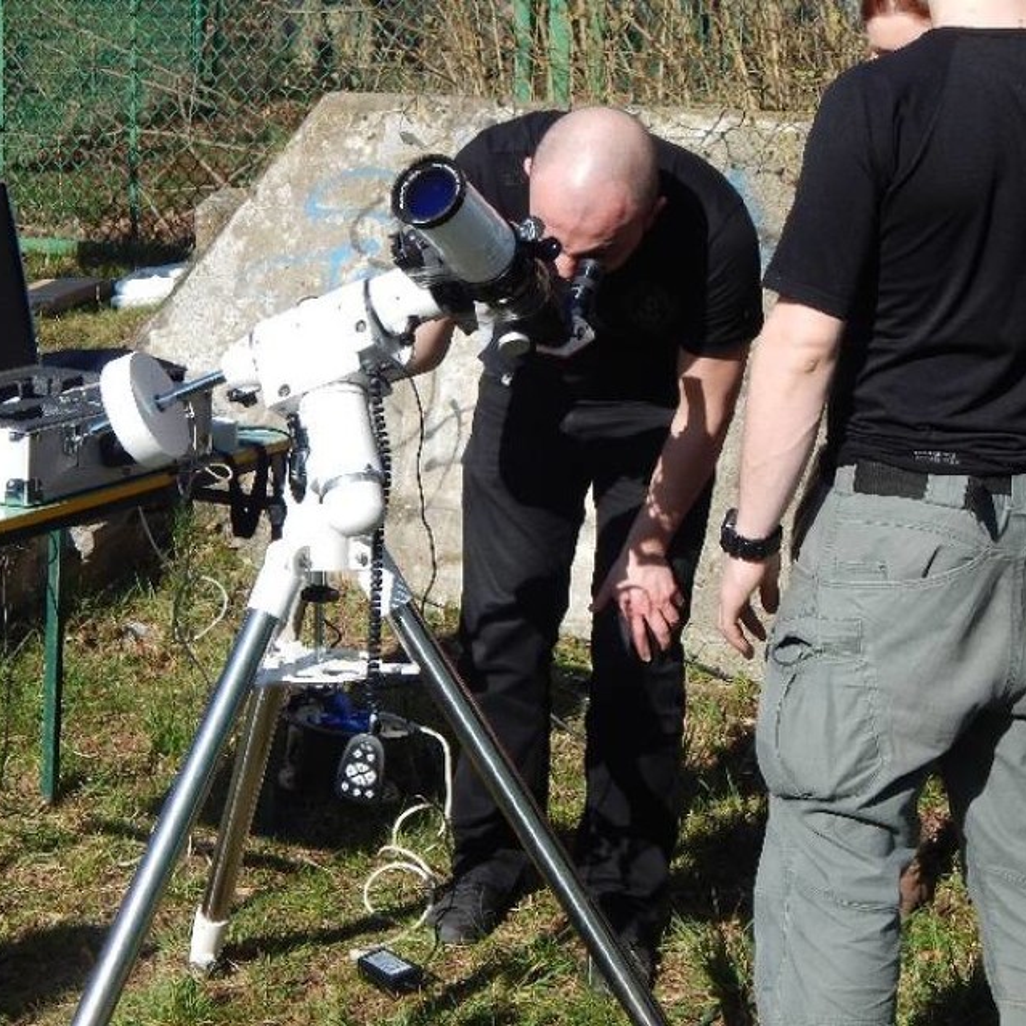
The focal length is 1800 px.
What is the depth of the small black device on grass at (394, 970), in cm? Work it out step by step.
Edge pixels: (359, 954), (419, 987)
Real size ≈ 13.1 cm
Size in pixels = √((419 - 359)² + (987 - 954)²) = 68 px
Distance from the camera = focal length × real size / size in pixels = 1800 × 13.1 / 68 = 346.8 cm
